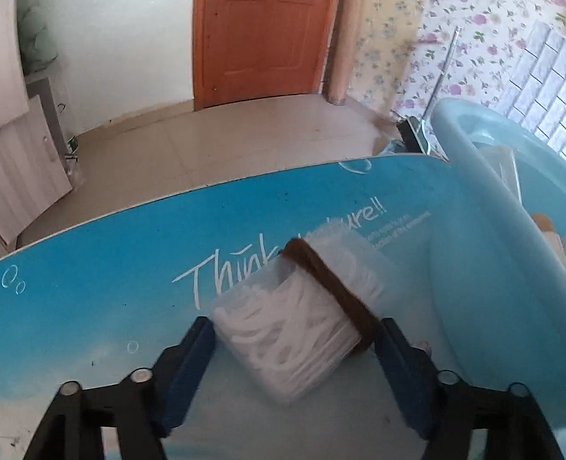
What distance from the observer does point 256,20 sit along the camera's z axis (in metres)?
1.14

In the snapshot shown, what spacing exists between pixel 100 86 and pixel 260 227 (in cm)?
139.2

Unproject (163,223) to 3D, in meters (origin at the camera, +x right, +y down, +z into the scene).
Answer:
(-0.075, -0.005, 0.158)

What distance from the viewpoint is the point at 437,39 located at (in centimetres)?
91.8

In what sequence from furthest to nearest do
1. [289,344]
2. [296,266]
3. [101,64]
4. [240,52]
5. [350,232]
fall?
[240,52] → [101,64] → [350,232] → [296,266] → [289,344]

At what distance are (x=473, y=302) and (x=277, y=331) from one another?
0.276 ft

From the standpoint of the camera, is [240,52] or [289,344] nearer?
[289,344]

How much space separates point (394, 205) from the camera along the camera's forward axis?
7.55 inches

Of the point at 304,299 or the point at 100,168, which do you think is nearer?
the point at 304,299

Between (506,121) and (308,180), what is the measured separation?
168 millimetres

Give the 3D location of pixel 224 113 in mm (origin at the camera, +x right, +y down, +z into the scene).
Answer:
(-323, -644, 1378)

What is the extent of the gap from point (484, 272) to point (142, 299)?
6.11 inches

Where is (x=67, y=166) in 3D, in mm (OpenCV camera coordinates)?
(-874, -273, 825)

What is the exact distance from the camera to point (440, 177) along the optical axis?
0.23 meters

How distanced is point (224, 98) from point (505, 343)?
163.5cm

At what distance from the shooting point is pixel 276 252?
0.498 feet

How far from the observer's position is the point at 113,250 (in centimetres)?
14.0

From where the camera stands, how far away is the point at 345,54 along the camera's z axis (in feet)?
4.60

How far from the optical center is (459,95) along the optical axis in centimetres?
97.2

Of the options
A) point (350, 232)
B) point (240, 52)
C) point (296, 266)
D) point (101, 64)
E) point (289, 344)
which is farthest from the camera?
point (240, 52)

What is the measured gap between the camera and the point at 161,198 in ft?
0.56

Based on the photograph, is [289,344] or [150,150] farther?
[150,150]

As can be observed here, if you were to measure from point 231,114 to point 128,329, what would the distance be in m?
1.46
